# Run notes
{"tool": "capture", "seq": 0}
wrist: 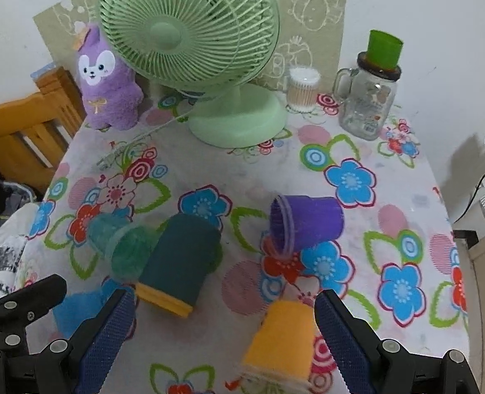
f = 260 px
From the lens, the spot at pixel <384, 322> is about 0.248 m away.
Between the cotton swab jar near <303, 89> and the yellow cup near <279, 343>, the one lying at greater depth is the cotton swab jar.
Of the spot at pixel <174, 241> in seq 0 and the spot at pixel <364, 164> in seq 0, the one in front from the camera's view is the spot at pixel <174, 241> in seq 0.
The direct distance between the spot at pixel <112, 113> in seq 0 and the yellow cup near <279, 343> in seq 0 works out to 0.460 m.
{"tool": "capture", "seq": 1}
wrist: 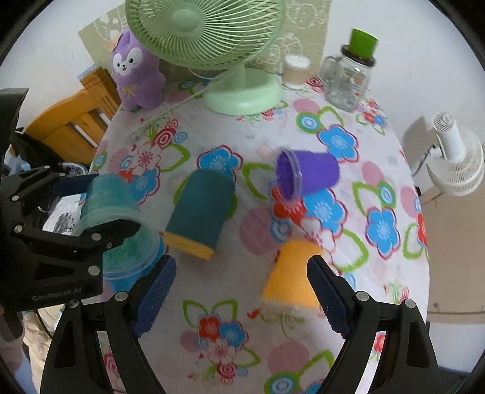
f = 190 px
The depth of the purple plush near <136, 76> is 0.283 m.
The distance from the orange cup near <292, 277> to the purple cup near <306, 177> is 0.113 m.
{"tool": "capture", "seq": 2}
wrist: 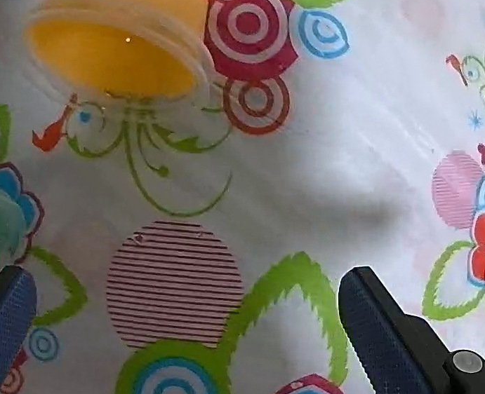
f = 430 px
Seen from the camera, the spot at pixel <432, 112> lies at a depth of 0.194 m.
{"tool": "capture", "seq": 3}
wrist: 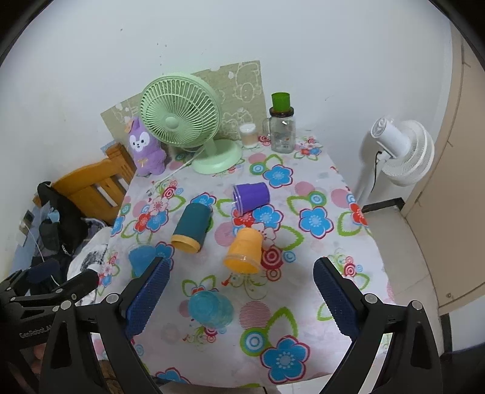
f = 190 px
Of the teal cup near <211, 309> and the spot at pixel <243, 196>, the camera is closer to the teal cup near <211, 309>.
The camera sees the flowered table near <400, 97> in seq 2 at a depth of 0.194 m.
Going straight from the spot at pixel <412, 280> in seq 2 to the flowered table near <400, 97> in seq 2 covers 0.085 m.
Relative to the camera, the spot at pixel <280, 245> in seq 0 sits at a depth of 0.305 m.
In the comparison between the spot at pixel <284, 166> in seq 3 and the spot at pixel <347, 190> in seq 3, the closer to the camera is the spot at pixel <347, 190> in seq 3.
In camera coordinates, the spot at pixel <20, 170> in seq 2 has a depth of 0.180 m.
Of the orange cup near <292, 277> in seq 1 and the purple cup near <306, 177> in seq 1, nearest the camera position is the orange cup.
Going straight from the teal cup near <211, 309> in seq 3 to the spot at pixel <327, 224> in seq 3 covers 0.299 m.
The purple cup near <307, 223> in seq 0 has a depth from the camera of 0.260 m.
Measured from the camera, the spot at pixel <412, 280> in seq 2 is 0.187 m away.
